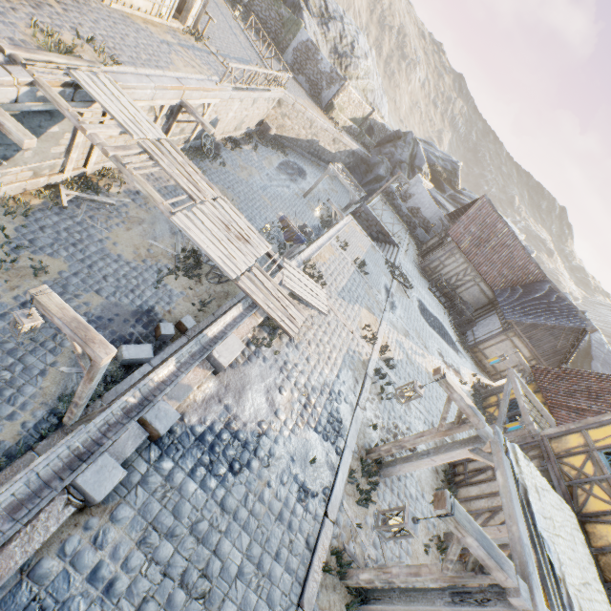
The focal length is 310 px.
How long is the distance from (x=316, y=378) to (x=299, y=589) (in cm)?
411

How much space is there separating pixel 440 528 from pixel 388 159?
34190mm

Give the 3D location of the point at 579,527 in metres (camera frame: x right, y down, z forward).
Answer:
(6.05, 4.89, 6.73)

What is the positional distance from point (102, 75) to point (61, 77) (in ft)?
4.42

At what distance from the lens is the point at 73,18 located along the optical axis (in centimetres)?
898

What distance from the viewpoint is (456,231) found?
21.0 metres

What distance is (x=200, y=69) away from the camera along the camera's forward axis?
1373 centimetres

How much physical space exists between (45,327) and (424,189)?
27.3 m

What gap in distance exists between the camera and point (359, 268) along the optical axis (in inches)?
551

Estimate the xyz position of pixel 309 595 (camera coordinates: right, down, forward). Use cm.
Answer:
(7, 474, 500)

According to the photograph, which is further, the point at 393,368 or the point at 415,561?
the point at 393,368

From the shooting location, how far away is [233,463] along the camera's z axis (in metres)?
5.33

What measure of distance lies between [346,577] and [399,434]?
451 cm

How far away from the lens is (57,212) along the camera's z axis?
907 cm

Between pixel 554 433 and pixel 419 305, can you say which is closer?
pixel 554 433

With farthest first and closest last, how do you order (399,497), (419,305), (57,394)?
1. (419,305)
2. (399,497)
3. (57,394)

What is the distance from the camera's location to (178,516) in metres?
4.38

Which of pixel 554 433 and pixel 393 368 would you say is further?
pixel 393 368

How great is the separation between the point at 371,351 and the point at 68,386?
8.71m

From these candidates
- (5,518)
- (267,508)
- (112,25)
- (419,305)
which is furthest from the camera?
(419,305)

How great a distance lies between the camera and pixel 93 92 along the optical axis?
7.44m

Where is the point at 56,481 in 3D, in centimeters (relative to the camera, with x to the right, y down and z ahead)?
(-300, 212, 368)

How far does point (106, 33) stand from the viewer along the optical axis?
981 centimetres
